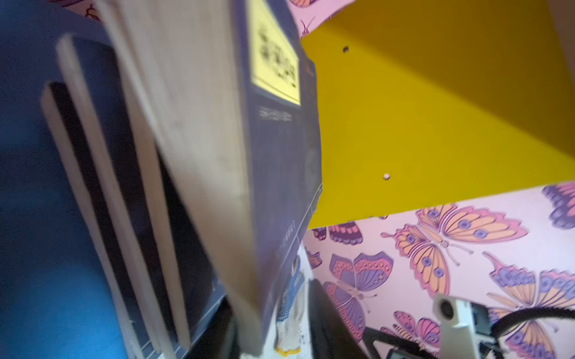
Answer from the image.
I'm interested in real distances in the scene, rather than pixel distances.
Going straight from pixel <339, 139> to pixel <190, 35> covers 194 millimetres.
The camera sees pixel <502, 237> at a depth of 428 millimetres.
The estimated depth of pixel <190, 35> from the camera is 48 millimetres.
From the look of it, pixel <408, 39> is 180 millimetres from the camera.
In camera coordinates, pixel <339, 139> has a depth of 220 millimetres.
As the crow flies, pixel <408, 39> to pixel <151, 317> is 263 millimetres.
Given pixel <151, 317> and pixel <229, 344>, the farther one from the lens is pixel <151, 317>.
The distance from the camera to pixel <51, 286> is 89 millimetres.
